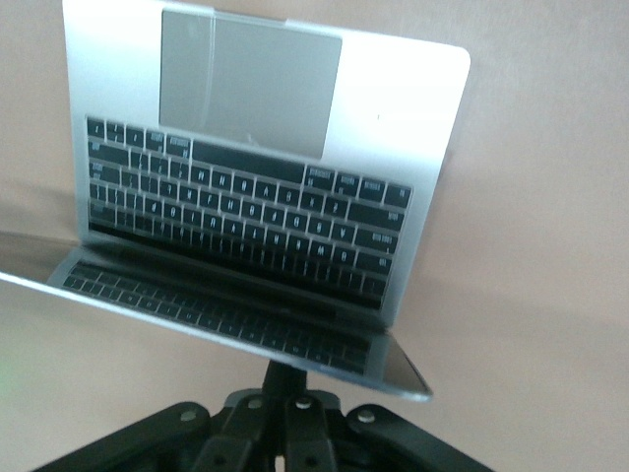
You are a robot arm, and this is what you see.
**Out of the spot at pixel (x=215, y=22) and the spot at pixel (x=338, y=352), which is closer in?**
The spot at pixel (x=338, y=352)

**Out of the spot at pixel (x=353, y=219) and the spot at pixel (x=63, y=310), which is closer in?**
The spot at pixel (x=353, y=219)

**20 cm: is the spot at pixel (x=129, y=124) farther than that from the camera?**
Yes

